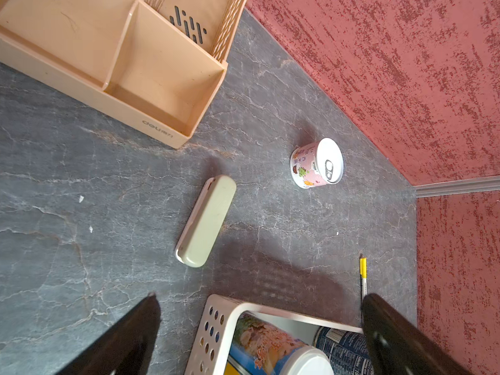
Tell me the sideways distance I'd have to cover to line up with the pink-labelled can.
Answer:
Right by 90 mm.
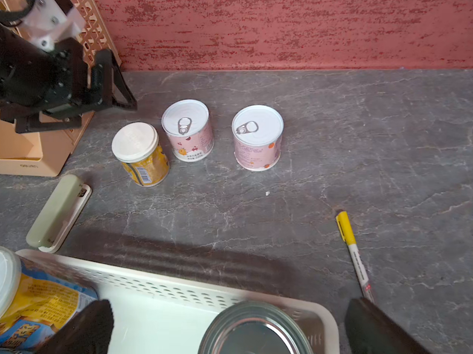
Tell me the sideways distance I'd have to cover to line up with the pink can seen at column 258, row 125.
Answer:
Right by 46 mm.
